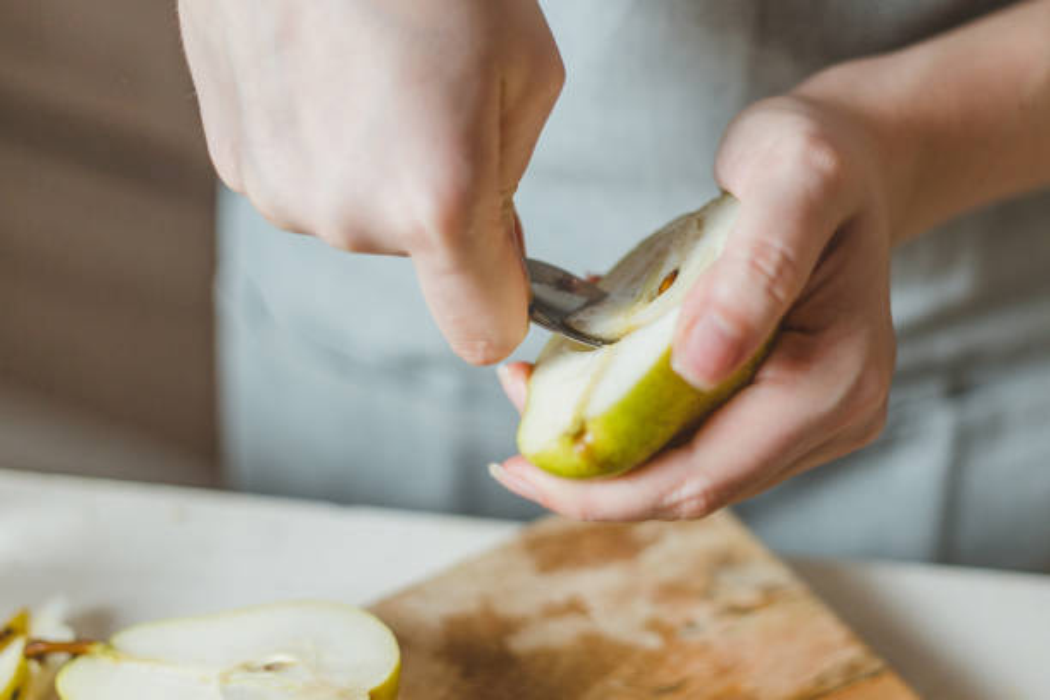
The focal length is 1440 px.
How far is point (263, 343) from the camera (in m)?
0.533
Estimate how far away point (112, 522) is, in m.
0.501
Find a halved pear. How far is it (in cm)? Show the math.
Pixel: (628, 369)
Endpoints: (560, 472), (724, 194)
Apparent size = sqrt((724 - 560)^2 + (472 - 194)^2) = 323 px
Physical size ≈ 8.3 cm
Depth = focal length * physical size / apparent size = 1440 * 8.3 / 323 = 37.0 cm
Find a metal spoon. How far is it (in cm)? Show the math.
Pixel: (561, 301)
Endpoints: (525, 259), (601, 345)
Apparent size = sqrt((601 - 525)^2 + (345 - 259)^2) = 115 px
Physical size ≈ 3.0 cm
Depth = focal length * physical size / apparent size = 1440 * 3.0 / 115 = 37.6 cm
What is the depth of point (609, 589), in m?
0.447
